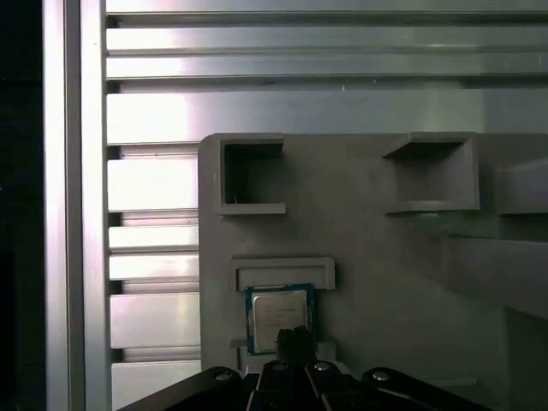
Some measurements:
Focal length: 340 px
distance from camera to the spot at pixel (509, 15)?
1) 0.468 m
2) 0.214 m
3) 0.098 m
2) 0.214 m
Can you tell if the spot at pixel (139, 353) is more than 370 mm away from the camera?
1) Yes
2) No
2) No
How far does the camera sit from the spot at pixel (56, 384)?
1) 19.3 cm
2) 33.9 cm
1) 19.3 cm
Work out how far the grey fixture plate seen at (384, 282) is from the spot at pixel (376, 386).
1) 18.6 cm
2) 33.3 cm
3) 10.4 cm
3) 10.4 cm
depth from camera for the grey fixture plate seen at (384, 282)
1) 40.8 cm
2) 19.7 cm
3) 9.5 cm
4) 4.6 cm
2) 19.7 cm
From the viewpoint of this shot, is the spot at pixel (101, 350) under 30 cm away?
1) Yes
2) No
1) Yes
